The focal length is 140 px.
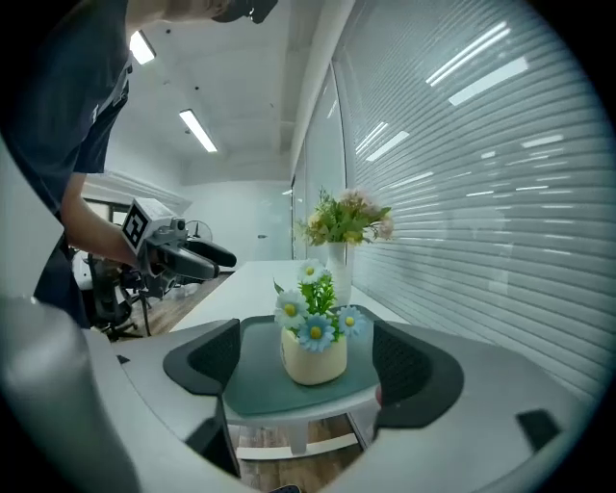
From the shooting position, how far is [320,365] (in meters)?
0.154

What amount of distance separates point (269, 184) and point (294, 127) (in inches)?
45.32

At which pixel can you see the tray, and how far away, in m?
(260, 371), 0.171 m

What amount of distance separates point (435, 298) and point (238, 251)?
120.67 inches

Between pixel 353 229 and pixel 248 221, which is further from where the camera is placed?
pixel 248 221

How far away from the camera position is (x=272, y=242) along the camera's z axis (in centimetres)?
291.0

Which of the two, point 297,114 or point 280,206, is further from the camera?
point 280,206

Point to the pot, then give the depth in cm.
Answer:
[311, 356], 15.4 cm

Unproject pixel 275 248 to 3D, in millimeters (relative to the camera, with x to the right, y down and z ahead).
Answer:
(-691, 44, 2945)

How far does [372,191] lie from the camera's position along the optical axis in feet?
1.635

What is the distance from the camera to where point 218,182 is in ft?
8.112

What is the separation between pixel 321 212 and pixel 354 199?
0.285 ft

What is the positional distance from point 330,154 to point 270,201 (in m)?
2.153

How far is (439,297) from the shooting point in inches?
9.53

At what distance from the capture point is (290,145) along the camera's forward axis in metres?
2.578

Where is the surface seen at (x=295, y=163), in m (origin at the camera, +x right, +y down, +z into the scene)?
(-0.209, -1.307, 2.087)

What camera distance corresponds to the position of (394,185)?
38.3 centimetres

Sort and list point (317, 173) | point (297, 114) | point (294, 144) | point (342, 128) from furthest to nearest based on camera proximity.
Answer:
1. point (294, 144)
2. point (297, 114)
3. point (317, 173)
4. point (342, 128)

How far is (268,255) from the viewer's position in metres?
2.934
